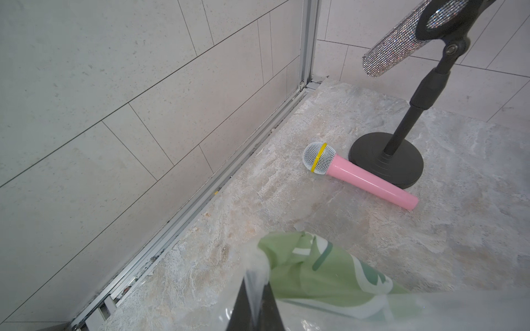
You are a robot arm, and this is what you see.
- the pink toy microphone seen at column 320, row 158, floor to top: 5 cm.
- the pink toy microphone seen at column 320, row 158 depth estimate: 30 cm.
